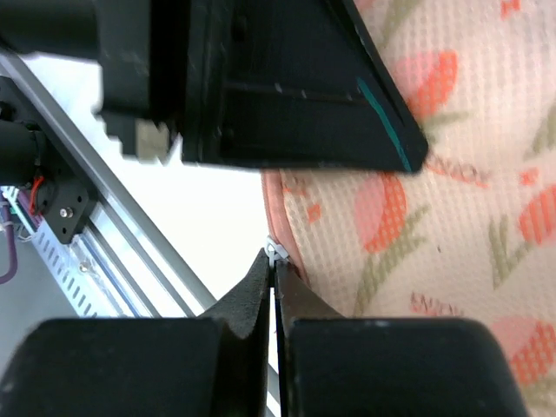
How much deeper does the surface at column 16, row 225 sit in the image than the surface at column 520, row 72, in inches? Round it. 11
Depth-wise, the surface at column 111, row 172 or the surface at column 185, row 125: which comes first? surface at column 185, row 125
does the surface at column 73, row 339 sit closer to the lens than the surface at column 362, row 102 does Yes.
Tell me how far into the scene the surface at column 342, row 171 sits, measured from the camera. Use inches. Round it. 5
